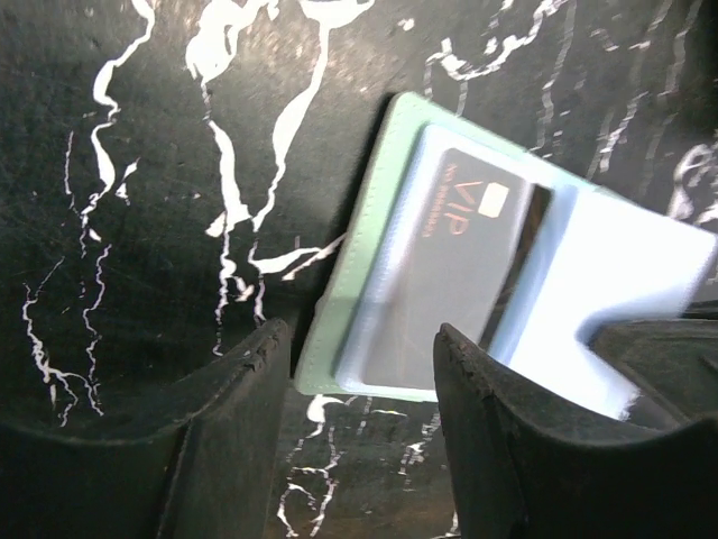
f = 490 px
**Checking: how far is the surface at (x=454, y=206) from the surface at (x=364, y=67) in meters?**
0.053m

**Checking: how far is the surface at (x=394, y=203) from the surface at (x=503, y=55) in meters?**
0.063m

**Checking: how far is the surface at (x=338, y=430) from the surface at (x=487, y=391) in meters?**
0.109m

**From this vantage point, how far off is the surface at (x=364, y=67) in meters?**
0.145m

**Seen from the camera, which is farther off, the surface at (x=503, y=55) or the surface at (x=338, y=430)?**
the surface at (x=338, y=430)

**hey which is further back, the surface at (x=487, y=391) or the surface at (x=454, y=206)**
the surface at (x=454, y=206)

